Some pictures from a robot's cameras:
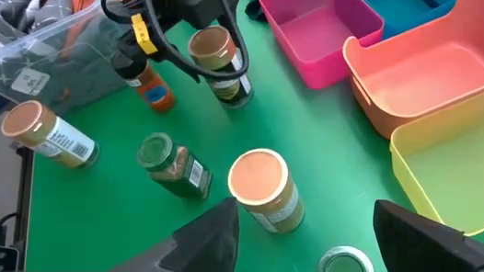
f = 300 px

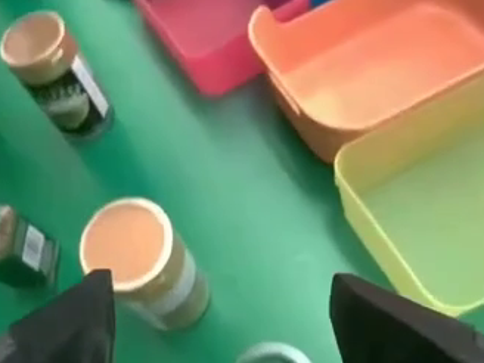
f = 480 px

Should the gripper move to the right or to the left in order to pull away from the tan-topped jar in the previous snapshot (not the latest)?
right
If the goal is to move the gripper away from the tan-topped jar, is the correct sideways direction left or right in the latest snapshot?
right
